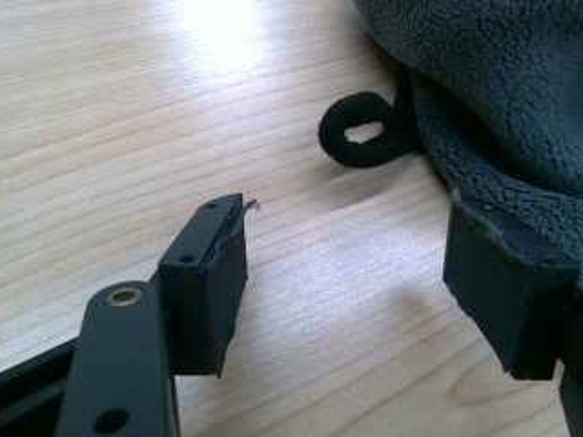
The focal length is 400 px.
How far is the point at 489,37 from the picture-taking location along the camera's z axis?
0.374 feet

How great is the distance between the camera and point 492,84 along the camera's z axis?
10.6 centimetres

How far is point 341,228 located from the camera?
123 mm

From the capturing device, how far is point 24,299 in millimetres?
109

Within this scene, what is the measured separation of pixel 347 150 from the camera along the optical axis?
0.391 ft

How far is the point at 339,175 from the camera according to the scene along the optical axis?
0.134m

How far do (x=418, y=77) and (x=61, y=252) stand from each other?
0.128m

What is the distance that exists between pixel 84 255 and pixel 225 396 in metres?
0.057

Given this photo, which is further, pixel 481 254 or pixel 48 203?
pixel 48 203

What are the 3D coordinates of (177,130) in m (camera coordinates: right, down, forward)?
(-0.040, -0.031, 0.141)

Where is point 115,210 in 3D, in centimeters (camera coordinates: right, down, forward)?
(-5.4, -0.3, 12.4)

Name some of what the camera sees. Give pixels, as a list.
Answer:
- tabletop (365, 139)

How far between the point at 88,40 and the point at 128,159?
0.067 meters

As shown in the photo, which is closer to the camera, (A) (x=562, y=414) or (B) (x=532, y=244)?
(B) (x=532, y=244)

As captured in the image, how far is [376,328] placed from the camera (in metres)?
0.108

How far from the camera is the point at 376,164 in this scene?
13.1 cm

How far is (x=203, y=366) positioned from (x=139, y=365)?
2.1 centimetres
